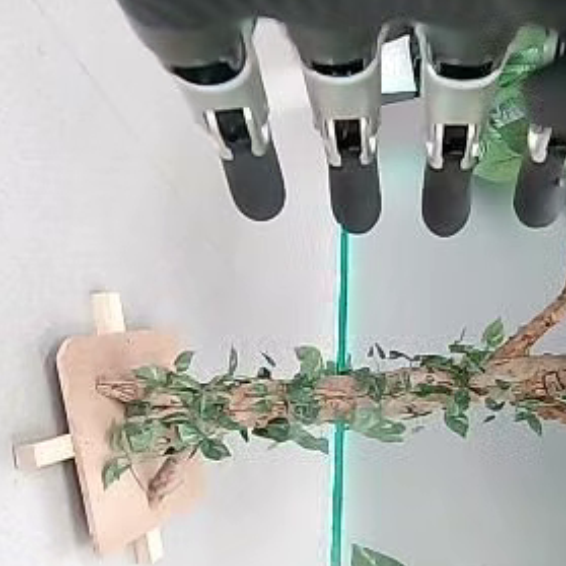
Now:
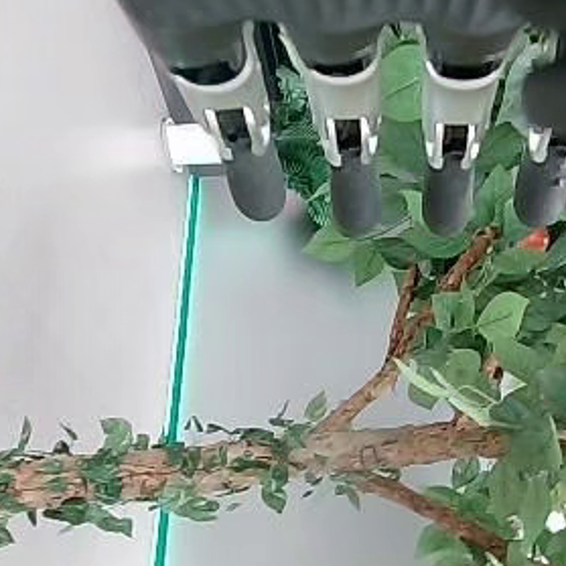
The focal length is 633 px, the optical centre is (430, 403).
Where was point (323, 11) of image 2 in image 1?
on the gripper
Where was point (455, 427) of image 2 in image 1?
out of view
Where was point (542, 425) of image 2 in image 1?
out of view
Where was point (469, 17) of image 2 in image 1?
on the gripper
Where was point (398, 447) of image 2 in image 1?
out of view
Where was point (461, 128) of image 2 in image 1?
on the gripper
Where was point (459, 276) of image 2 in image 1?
out of view
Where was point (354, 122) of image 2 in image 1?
on the gripper
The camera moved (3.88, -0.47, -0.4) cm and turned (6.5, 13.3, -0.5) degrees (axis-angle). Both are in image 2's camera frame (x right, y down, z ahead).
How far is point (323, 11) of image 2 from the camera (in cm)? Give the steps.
In image 1: it moves with the camera, so can't triangulate
Depth by eye ≈ 7.3 cm
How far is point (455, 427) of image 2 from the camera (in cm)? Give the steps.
In image 1: out of view, so can't triangulate
Depth by eye ≈ 73.6 cm
